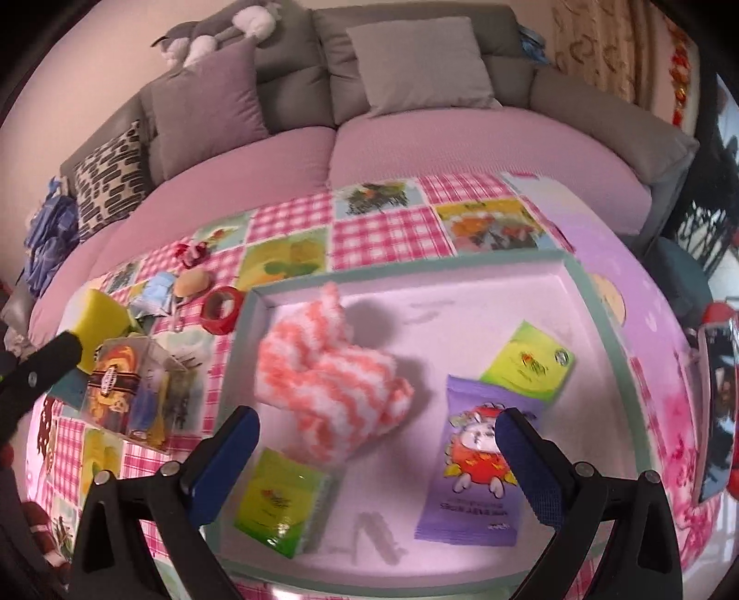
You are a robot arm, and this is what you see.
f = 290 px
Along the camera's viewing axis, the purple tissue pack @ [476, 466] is 5.3 inches out.
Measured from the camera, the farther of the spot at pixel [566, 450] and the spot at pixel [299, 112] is the spot at pixel [299, 112].
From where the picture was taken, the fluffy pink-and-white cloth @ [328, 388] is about 5.5 inches away.
